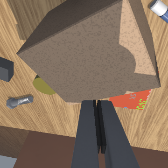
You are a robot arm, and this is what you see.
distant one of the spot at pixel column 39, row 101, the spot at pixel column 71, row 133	The spot at pixel column 71, row 133
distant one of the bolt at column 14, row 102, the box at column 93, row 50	The bolt
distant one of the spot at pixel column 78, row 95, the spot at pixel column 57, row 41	The spot at pixel column 78, row 95
